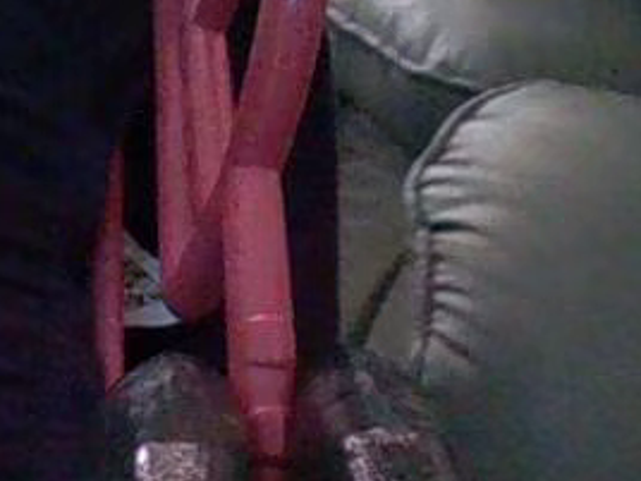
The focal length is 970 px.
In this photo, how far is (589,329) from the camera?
423 mm

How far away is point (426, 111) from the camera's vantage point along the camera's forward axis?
1.834 ft

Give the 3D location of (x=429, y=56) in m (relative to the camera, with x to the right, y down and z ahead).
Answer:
(0.058, -0.102, 0.565)

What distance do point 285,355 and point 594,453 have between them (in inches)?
13.84

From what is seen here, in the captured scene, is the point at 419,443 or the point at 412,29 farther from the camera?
the point at 412,29

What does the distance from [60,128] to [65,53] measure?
0.46 inches

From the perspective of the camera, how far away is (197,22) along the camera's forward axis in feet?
0.450

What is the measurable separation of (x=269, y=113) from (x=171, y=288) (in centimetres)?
2.9

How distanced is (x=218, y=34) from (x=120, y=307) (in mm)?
45

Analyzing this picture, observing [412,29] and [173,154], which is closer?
[173,154]

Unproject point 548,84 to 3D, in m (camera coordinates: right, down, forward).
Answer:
(0.113, -0.077, 0.519)

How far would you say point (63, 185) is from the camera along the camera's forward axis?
0.147m

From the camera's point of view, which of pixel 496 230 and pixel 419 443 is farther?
pixel 496 230

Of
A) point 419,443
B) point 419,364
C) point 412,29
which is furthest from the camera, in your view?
point 412,29

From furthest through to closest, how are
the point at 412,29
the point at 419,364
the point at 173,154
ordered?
the point at 412,29
the point at 419,364
the point at 173,154

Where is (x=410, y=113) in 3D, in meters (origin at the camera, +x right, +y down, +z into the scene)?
(0.049, -0.071, 0.573)

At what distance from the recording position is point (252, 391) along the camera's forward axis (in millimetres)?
88

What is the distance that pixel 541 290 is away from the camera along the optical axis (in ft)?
1.400

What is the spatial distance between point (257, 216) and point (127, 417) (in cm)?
3.1

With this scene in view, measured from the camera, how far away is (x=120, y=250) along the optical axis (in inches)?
6.22

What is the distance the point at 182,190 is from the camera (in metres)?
0.126

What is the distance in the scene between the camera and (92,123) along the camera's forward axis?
15.2cm
